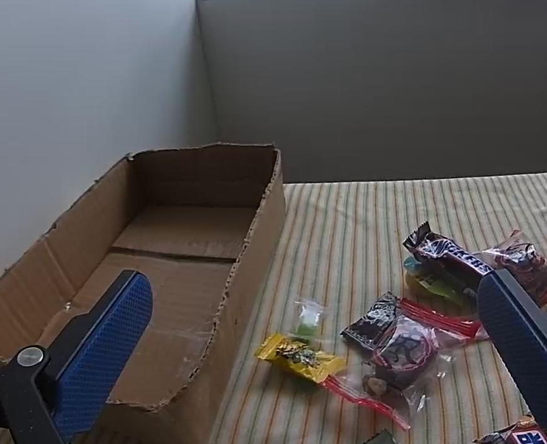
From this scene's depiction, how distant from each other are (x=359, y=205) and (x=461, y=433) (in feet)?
0.758

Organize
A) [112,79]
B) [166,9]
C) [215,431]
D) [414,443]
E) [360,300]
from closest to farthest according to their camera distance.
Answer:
[414,443], [215,431], [360,300], [112,79], [166,9]

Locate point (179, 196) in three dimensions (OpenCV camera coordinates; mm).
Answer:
(-97, -24, 391)

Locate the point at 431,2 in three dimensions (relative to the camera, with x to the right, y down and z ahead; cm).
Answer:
(29.3, -40.6, 60.2)

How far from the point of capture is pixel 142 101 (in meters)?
0.544

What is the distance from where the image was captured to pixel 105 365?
8.6 cm

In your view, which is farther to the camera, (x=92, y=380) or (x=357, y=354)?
(x=357, y=354)

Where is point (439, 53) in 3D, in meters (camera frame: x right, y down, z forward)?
(0.322, -0.322, 0.656)

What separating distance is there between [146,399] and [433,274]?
0.672 ft

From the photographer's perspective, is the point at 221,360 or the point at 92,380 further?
the point at 221,360

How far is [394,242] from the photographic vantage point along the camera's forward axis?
31.0cm

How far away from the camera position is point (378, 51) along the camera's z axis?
0.679m

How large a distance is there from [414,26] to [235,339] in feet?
2.180

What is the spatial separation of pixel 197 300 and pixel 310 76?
1.913ft

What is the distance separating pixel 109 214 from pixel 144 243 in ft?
0.147

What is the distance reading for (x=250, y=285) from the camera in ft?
0.831

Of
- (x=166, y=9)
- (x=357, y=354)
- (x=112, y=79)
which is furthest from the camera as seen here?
(x=166, y=9)

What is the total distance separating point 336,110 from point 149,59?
15.48 inches

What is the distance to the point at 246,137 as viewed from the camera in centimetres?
84.0

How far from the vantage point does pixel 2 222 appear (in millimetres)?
303

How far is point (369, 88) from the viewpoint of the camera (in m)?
0.726

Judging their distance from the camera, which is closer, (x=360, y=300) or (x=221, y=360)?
(x=221, y=360)

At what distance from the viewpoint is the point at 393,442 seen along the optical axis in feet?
0.571
